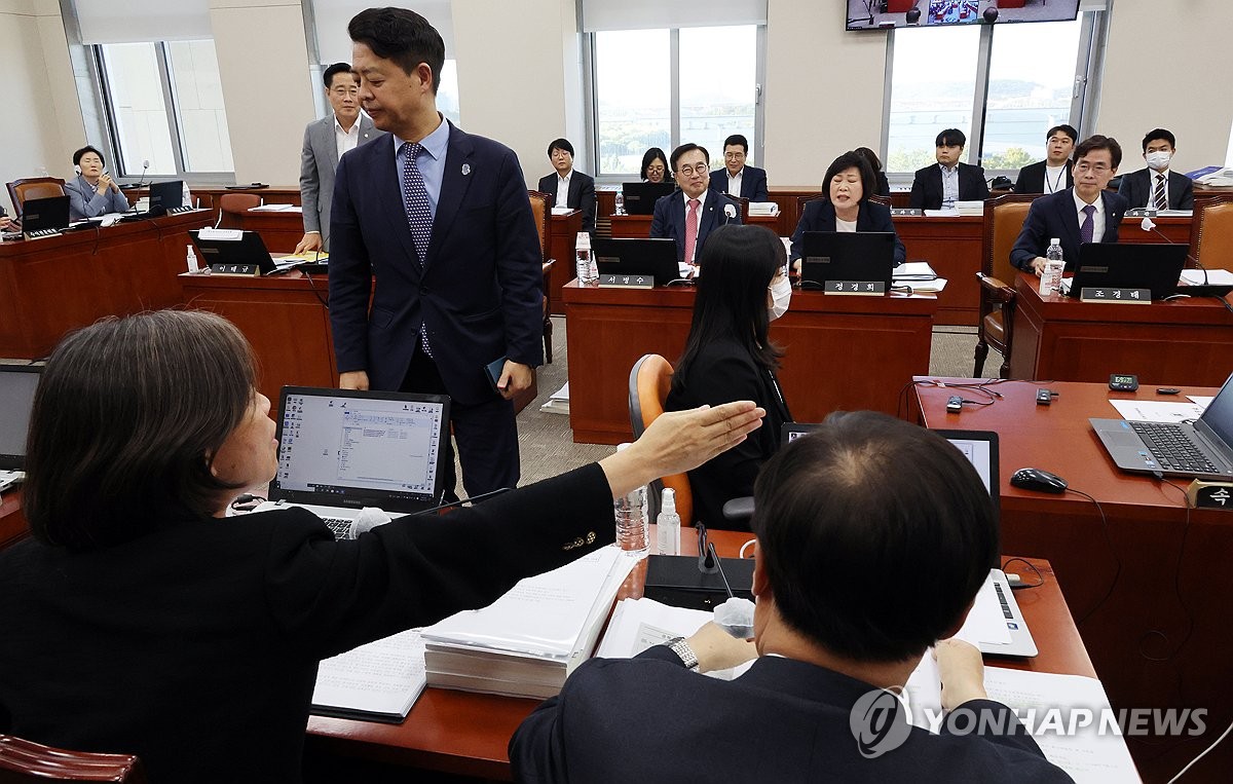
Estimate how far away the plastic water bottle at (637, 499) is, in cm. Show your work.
Endpoints: (631, 443), (633, 552)
True size ≈ 21.2 cm
Size in pixels = √((633 - 631)² + (552 - 443)²) = 109 px
Focal length ≈ 800 px
Depth = focal length · true size / size in pixels = 800 · 21.2 / 109 = 155.6 cm
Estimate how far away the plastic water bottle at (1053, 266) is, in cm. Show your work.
Endpoints: (1057, 238), (1048, 295)
True size ≈ 25.8 cm
Size in pixels = √((1057 - 1048)² + (295 - 238)²) = 58 px
Depth = focal length · true size / size in pixels = 800 · 25.8 / 58 = 355.9 cm
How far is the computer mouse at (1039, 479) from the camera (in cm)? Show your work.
Endpoints: (1010, 478), (1068, 487)
True size ≈ 13.7 cm
Size in pixels = √((1068 - 1010)² + (487 - 478)²) = 59 px
Depth = focal length · true size / size in pixels = 800 · 13.7 / 59 = 185.8 cm
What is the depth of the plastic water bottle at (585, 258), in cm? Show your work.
Endpoints: (579, 231), (589, 284)
True size ≈ 26.7 cm
Size in pixels = √((589 - 579)² + (284 - 231)²) = 54 px
Depth = focal length · true size / size in pixels = 800 · 26.7 / 54 = 395.6 cm
